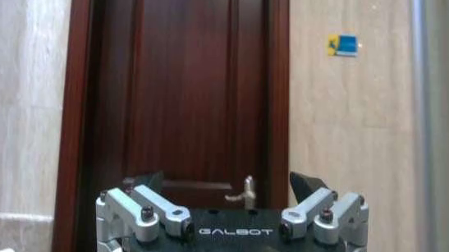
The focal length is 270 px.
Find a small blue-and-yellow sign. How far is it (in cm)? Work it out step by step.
Position in the image: (342, 45)
Opposite edges: (327, 45), (357, 45)
Span in pixels = 357 - 327 = 30 px
Physical span: about 11.4 cm
Distance from the camera = focal length * physical span / span in pixels = 270 * 11.4 / 30 = 102.6 cm
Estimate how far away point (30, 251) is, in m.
0.866
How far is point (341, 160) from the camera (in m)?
0.958
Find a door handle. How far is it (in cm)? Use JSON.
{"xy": [247, 195], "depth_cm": 98.8}
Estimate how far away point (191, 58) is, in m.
1.065
